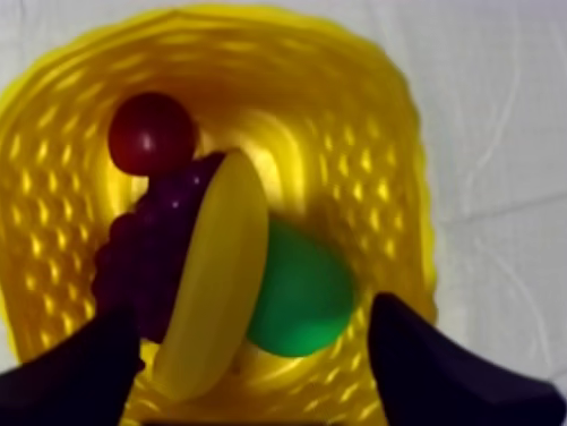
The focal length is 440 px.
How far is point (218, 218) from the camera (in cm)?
19.7
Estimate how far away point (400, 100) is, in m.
0.165
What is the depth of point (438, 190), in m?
0.279
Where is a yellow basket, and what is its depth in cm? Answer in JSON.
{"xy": [25, 159], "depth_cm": 16.8}
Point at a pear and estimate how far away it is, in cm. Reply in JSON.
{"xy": [306, 289], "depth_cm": 21.5}
